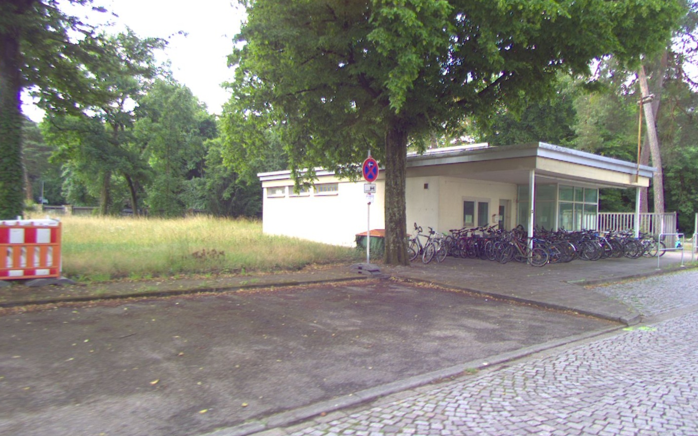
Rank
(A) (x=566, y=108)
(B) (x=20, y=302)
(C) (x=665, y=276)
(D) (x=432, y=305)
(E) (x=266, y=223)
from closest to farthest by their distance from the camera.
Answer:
(B) (x=20, y=302), (D) (x=432, y=305), (C) (x=665, y=276), (E) (x=266, y=223), (A) (x=566, y=108)

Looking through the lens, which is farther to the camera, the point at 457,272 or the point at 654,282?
the point at 654,282

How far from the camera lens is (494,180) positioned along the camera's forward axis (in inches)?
837

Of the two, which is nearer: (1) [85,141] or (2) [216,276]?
(2) [216,276]

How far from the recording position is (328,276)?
11.1m

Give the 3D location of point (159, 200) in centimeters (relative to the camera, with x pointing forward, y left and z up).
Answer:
(4677, 1842, 161)

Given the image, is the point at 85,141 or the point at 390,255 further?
the point at 85,141

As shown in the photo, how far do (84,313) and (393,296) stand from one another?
17.5 ft

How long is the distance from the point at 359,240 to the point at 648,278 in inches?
340

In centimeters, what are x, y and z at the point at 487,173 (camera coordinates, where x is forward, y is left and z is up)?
(1854, -516, 161)

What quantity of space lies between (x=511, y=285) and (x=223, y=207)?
1688 inches

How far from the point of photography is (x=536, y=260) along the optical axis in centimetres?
1615

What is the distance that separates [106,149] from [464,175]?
38750mm

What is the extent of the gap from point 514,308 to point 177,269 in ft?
22.6

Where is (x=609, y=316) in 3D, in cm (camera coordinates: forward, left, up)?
(849, -442, -162)

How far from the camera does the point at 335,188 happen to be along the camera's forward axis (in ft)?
78.5

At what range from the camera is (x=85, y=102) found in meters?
10.7

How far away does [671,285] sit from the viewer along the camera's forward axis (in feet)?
44.1

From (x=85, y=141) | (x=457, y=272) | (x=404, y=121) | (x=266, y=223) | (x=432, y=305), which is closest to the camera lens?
(x=432, y=305)

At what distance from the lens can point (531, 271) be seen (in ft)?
45.6

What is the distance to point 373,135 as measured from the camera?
20.5m

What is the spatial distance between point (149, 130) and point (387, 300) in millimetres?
41978

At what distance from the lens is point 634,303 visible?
10.3 meters
